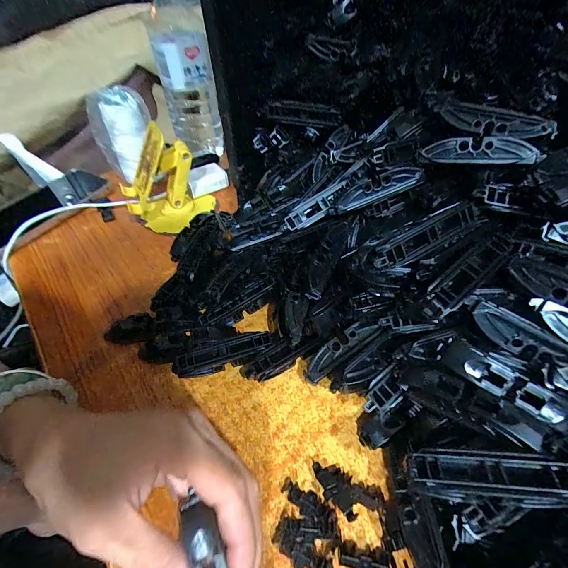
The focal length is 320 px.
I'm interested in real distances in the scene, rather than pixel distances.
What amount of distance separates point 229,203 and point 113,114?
171mm

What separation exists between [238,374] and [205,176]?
28.1 cm

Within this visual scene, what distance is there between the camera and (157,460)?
5.62 inches

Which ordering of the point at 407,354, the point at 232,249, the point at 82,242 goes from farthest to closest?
the point at 82,242 → the point at 232,249 → the point at 407,354

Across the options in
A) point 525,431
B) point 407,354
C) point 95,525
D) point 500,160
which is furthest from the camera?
point 500,160

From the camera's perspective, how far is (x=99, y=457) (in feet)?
0.48

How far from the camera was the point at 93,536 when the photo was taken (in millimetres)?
132

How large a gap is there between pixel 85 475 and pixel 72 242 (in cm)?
31.5

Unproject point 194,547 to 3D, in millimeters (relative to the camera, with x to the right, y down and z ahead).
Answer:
(-40, 116, 141)

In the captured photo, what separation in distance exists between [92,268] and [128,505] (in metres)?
0.27

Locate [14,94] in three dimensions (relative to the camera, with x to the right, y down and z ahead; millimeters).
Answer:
(-575, -404, 682)

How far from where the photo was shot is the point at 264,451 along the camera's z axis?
21.9cm

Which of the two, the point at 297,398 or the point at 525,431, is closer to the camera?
the point at 525,431

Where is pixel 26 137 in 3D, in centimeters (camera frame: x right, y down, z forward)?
(-56.1, -31.9, 69.8)

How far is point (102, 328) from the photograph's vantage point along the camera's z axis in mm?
286

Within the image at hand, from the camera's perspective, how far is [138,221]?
39.7 cm

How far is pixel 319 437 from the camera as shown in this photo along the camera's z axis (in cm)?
22.3

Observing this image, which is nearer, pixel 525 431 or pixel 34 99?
pixel 525 431

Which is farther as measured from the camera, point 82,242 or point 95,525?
point 82,242

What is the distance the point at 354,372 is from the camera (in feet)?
0.72

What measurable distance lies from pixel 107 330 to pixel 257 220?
0.17 metres

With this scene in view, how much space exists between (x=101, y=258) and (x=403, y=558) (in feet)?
1.22

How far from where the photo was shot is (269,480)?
0.680 ft
